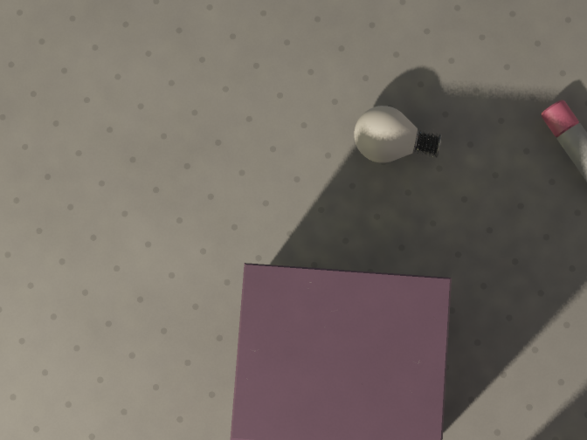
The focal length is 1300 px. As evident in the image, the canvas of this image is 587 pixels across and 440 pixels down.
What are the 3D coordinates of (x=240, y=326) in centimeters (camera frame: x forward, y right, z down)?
(54.1, -2.2, 4.5)

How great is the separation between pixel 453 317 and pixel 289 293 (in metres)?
0.116

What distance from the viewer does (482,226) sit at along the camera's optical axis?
63.2 centimetres

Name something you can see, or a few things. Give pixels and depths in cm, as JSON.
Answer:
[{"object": "bulb", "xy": [391, 135], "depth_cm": 61.3}]

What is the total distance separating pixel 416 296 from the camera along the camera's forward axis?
54.1 cm

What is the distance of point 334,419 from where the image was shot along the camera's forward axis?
21.02 inches

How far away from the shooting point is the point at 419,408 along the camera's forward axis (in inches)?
21.01

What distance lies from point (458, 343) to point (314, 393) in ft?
0.371

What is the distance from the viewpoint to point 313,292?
54.2 cm

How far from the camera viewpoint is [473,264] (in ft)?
2.064

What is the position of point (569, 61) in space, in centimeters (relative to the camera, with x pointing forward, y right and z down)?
(64.3, 13.6, -7.8)

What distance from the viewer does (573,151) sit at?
0.625 m

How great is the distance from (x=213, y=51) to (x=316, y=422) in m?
0.210

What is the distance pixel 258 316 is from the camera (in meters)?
0.541

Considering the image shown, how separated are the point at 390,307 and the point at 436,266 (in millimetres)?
95
